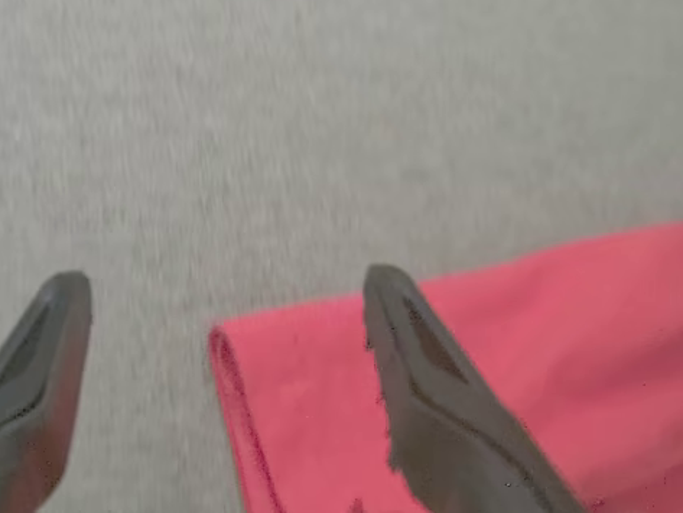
Query: Not the pixel distance, the real one: how far is the spot at pixel (462, 2) from the spot at pixel (12, 437)? Give it in millimetres. Answer in JSON.
Result: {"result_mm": 267}
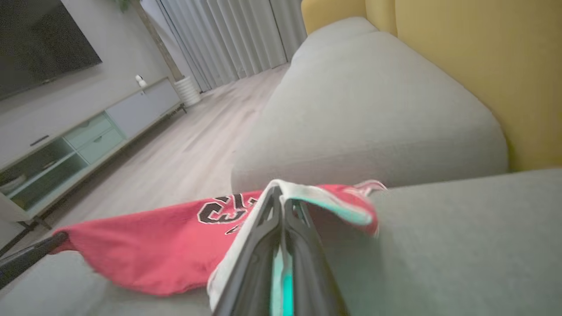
Query: Not the pixel distance, the real one: how far is the spot at pixel (467, 98) from the spot at pixel (112, 225)? Give it in millimetres. Answer in JSON.
Result: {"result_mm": 631}
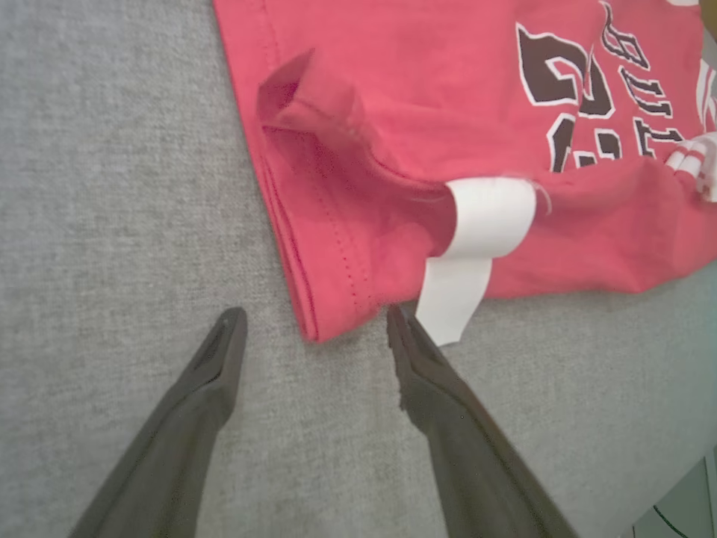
Query: Not the pixel distance, the real one: how far is the spot at pixel (303, 448) from the spot at pixel (503, 51)? Give it in millimetres. Answer in JSON.
Result: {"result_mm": 177}
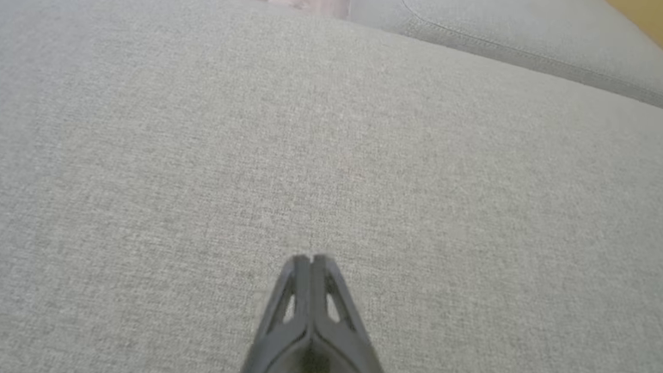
Query: Not the pixel distance, the real one: how far is the spot at pixel (503, 247) from the spot at pixel (620, 163)? Give it in millimetres. Answer in JSON.
Result: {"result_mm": 156}
